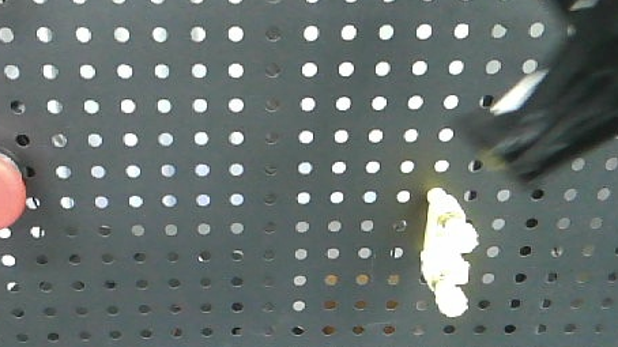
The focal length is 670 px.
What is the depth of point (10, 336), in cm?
34.7
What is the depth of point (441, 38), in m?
0.283
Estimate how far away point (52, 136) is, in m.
0.298
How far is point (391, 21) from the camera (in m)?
0.279
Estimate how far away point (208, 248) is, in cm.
32.7
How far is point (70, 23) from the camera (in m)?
0.276
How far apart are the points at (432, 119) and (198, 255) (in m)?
0.127
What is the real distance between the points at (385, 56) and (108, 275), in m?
0.167
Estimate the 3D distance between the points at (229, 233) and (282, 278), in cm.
3.7
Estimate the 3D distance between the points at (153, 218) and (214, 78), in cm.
7.5
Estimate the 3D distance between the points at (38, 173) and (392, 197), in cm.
16.4
